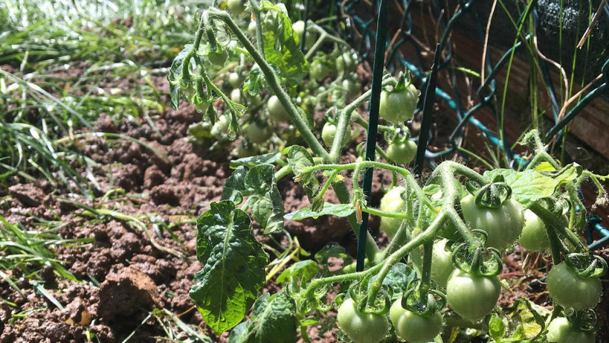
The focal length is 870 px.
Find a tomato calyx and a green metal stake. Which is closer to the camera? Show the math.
Tomato calyx: pixel (477, 258), depth ≈ 40.5 cm
Green metal stake: pixel (427, 115), depth ≈ 54.0 cm
Depths: 40.5 < 54.0
Closer: tomato calyx
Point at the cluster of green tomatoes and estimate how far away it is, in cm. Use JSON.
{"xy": [474, 278], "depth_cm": 41.2}
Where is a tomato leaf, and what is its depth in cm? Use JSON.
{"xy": [227, 266], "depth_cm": 50.5}
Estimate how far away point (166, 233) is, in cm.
71.7
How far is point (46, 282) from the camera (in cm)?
64.5
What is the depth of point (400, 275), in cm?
47.2
